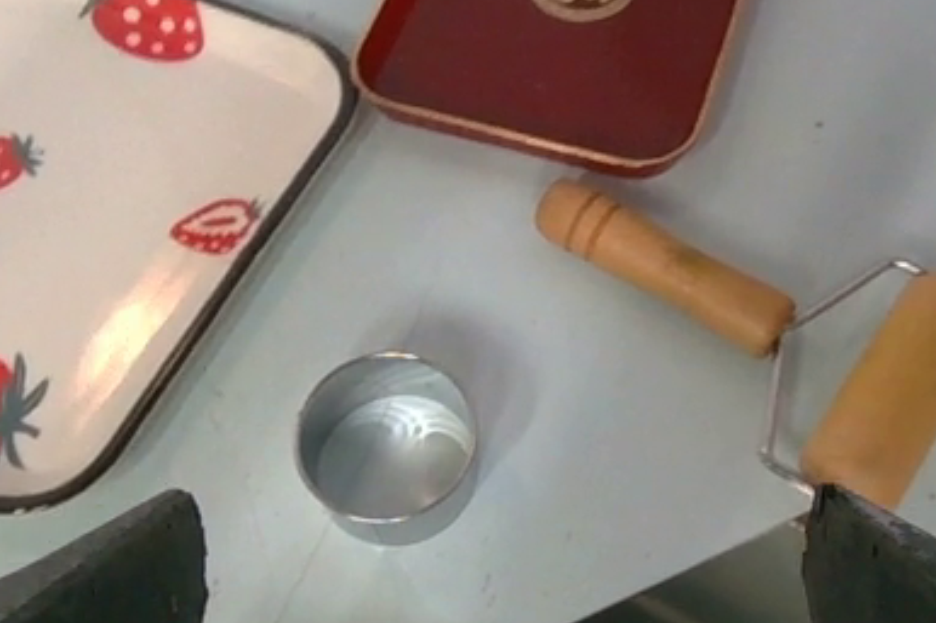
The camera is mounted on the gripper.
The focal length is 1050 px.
Prompt: Looking at the small silvery round cup at pixel (386, 418) and the white strawberry tray at pixel (100, 119), which would measure shorter in length if you took a ruler to it?
Response: small silvery round cup

Prompt: Looking at the picture, would you say the red tray at pixel (551, 35) is left or right of the small silvery round cup at pixel (386, 418)?
Response: right

Prompt: Which is it in the photo: is the white strawberry tray at pixel (100, 119) up or down from the small silvery round cup at pixel (386, 418)?
Response: up

Prompt: If the robot picked up the small silvery round cup at pixel (386, 418), would it need to carry it left or right to reach the white strawberry tray at pixel (100, 119)?
Response: left

